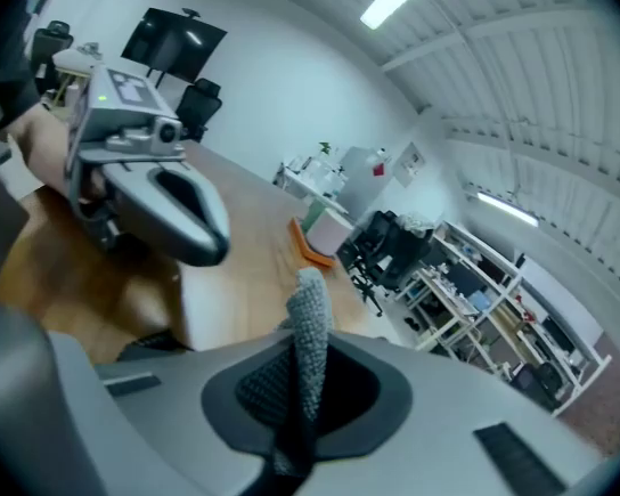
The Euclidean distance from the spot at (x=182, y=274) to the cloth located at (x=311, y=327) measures 6.7 in.
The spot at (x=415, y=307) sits 111.0 in from the camera.
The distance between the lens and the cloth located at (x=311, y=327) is 3.5 in.
